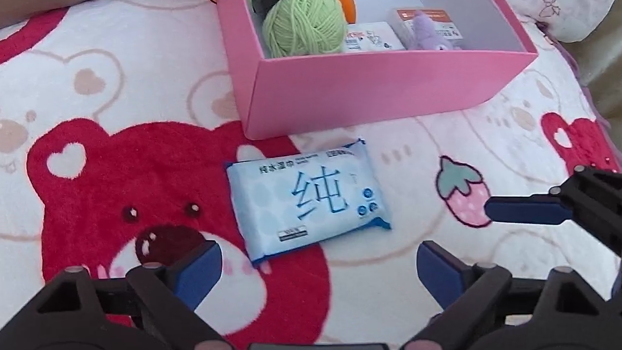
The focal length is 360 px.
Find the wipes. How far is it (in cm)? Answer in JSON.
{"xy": [308, 198], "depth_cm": 27.9}
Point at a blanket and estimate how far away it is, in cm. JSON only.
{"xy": [121, 116], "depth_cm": 27.7}
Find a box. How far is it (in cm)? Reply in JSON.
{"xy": [380, 92], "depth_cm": 28.8}
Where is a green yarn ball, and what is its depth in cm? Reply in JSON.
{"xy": [303, 20], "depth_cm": 28.7}
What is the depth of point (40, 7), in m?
0.277
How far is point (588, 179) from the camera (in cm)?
17.5
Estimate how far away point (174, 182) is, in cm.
26.9
